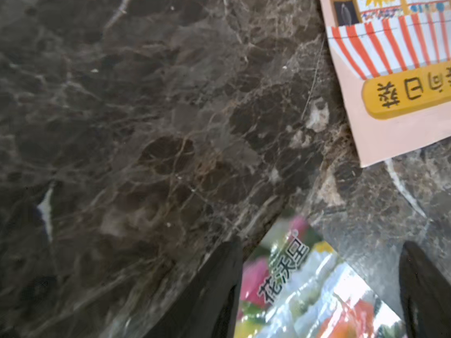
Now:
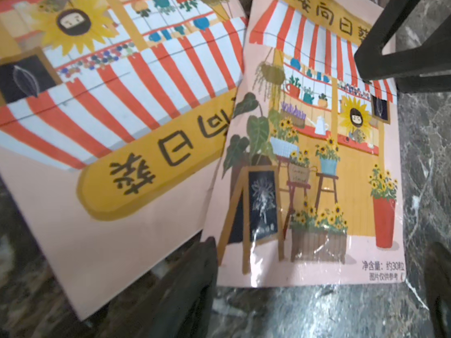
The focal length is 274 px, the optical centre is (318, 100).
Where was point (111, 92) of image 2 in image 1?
[386, 37]
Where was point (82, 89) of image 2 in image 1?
[372, 30]
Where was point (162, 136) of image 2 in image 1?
[407, 77]
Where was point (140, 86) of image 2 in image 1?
[400, 39]
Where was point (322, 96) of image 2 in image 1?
moved
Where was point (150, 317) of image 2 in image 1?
on the gripper
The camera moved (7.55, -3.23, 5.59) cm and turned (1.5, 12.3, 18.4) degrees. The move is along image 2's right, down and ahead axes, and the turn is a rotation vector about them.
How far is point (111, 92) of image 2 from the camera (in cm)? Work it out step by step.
Match in image 1: (386, 37)
Lens distortion: small
With the camera's turn undone = (386, 37) rotated by (-1.5, -12.3, -18.4) degrees = (305, 37)
Shift in x = 305 - 111 = 194 px
Pixels from centre = 305 - 318 = -13 px
Depth = (focal length * move right - pixels from centre * move ahead) / shift = (274 * 7.55 - (-13) * 5.59) / 194 = (2068.7 - (-72.67)) / 194 = 2141.37 / 194 = 11.0 cm
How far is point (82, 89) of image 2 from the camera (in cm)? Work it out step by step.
Match in image 1: (372, 30)
Lens distortion: small
With the camera's turn undone = (372, 30) rotated by (-1.5, -12.3, -18.4) degrees = (290, 34)
Shift in x = 290 - 82 = 208 px
Pixels from centre = 290 - 318 = -28 px
Depth = (focal length * move right - pixels from centre * move ahead) / shift = (274 * 7.55 - (-28) * 5.59) / 208 = (2068.7 - (-156.52)) / 208 = 2225.22 / 208 = 10.7 cm
